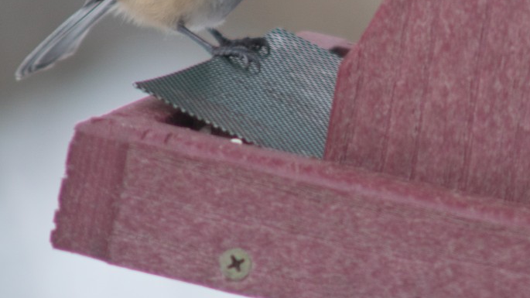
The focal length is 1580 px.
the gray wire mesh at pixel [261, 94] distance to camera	14.9in
